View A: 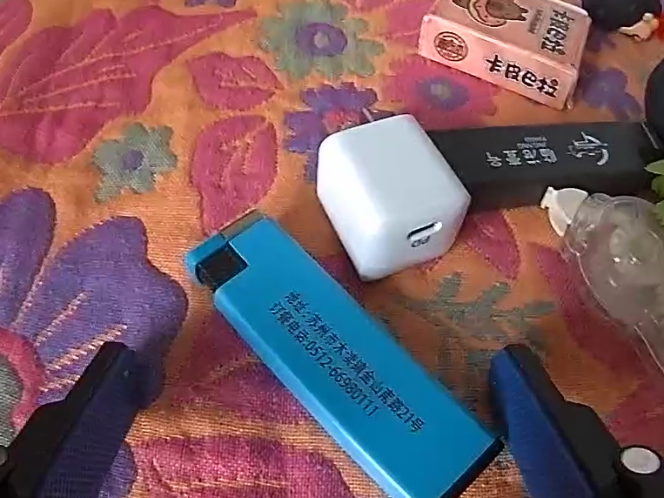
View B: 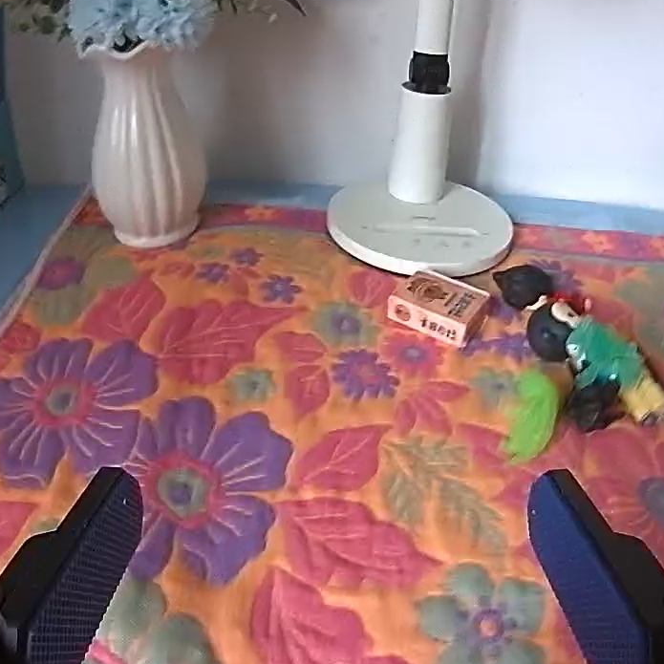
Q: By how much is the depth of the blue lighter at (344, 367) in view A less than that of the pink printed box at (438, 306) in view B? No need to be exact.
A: 26 cm
